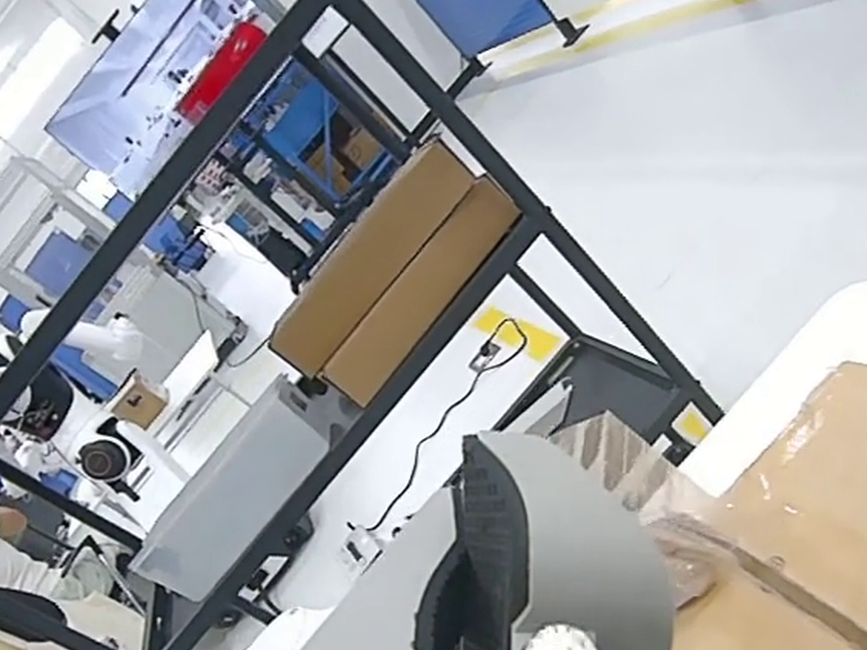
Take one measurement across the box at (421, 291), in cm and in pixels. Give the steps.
Real size ≈ 29.0 cm
Opposite edges: (341, 389), (503, 194)
Apparent size = √((503 - 341)² + (389 - 194)²) = 254 px
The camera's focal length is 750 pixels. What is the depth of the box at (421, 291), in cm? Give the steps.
Distance from the camera = focal length · real size / apparent size = 750 · 29.0 / 254 = 85.6 cm
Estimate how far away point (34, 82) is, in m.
3.936
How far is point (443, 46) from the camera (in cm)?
327.8
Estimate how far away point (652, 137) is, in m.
2.058
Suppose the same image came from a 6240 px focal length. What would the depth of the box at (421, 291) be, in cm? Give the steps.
Distance from the camera = focal length · real size / apparent size = 6240 · 29.0 / 254 = 712.4 cm
